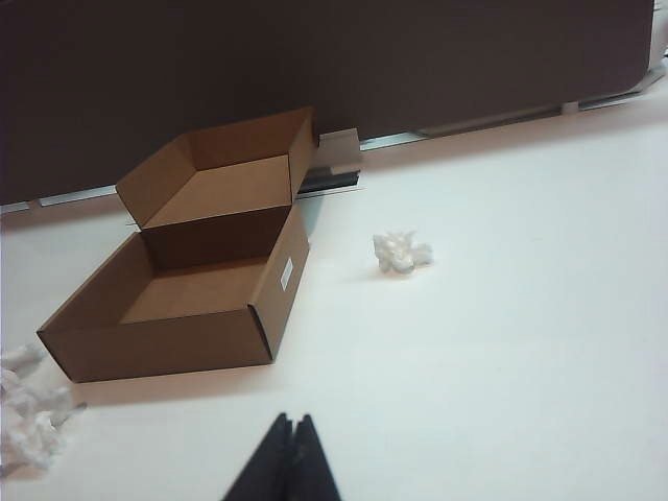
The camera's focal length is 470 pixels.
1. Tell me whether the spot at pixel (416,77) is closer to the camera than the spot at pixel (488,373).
no
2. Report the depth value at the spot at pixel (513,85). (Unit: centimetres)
The picture puts the spot at pixel (513,85) at a depth of 69.8 cm.
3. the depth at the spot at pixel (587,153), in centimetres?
From where the picture was taken, the spot at pixel (587,153) is about 59.8 cm away.
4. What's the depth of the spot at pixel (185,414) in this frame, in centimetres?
The distance between the camera and the spot at pixel (185,414) comes out to 37.9 cm.
